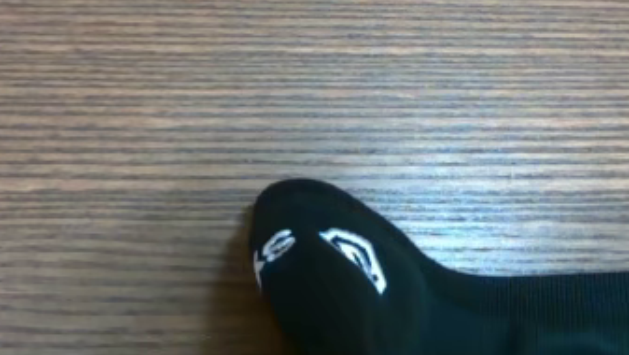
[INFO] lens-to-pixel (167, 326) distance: 16.8 centimetres.
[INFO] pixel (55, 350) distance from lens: 16.5 centimetres.
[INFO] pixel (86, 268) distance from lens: 17.1 centimetres.
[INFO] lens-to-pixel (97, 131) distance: 18.0 centimetres.
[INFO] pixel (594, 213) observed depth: 17.8 centimetres.
